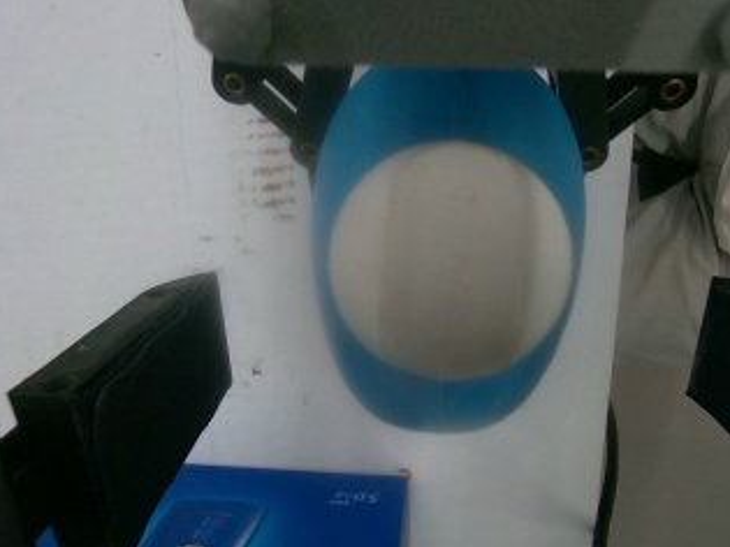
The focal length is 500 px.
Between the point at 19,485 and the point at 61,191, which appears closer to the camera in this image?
the point at 19,485

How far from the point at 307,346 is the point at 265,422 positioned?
0.071 metres

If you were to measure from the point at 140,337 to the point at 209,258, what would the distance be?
29.0 centimetres

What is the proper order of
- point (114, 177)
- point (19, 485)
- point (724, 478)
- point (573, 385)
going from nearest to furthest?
point (19, 485)
point (573, 385)
point (114, 177)
point (724, 478)

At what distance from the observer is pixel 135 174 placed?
0.364 m

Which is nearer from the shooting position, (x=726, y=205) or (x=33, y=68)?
(x=33, y=68)

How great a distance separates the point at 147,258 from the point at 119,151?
2.98 inches

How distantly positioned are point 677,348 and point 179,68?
479mm

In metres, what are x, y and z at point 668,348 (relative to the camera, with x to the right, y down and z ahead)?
(0.289, 0.072, 0.453)

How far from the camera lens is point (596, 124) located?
10.4 cm

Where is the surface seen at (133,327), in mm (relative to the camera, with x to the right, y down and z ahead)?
(-39, 9, 90)

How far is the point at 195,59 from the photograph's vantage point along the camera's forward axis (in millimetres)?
342

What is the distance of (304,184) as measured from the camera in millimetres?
346

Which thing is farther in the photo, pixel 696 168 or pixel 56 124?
pixel 696 168

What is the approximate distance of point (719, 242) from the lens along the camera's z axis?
411 mm

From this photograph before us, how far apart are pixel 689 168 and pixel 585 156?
1.452 ft

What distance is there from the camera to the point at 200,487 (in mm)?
371

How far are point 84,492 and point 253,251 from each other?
0.293 meters

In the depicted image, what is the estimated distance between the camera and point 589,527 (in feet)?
1.187

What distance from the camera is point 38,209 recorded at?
38.1 cm

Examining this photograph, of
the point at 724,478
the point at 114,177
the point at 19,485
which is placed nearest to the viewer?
the point at 19,485

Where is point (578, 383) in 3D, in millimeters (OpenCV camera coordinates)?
(151, 78, 343)

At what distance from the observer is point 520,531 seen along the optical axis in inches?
14.64
